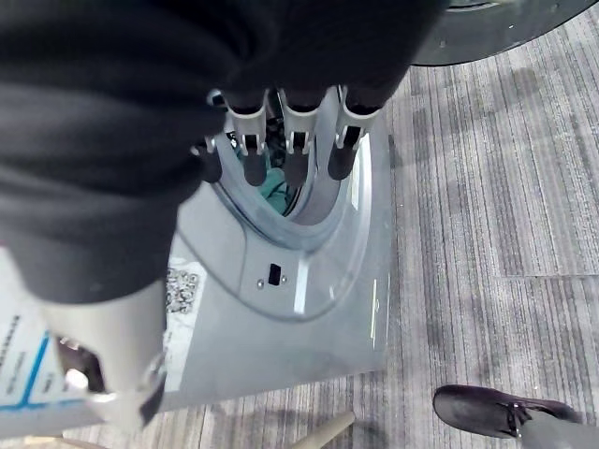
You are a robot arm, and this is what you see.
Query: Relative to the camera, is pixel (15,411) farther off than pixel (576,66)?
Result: No
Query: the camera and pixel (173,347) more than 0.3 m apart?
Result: No
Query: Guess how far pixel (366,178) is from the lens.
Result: I'd estimate 0.469 m.
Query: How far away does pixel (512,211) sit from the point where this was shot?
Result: Maybe 0.513 m.
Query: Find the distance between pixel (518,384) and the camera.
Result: Depth: 0.449 m.
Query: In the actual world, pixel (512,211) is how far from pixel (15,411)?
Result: The distance is about 0.641 m.
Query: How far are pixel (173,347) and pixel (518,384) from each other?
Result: About 0.532 m, straight-line.
